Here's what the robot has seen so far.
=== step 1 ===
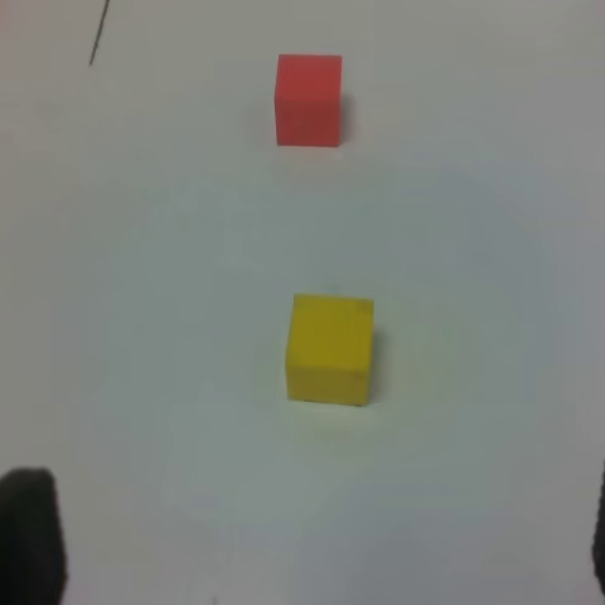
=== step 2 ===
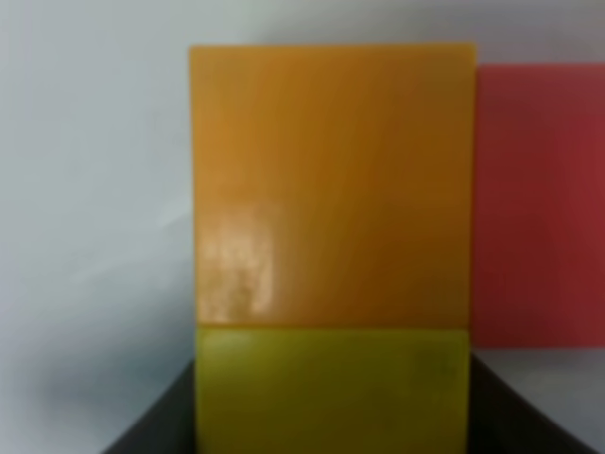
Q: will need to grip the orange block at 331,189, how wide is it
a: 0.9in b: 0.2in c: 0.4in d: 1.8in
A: d
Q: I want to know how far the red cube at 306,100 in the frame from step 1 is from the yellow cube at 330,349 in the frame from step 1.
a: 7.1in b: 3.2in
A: a
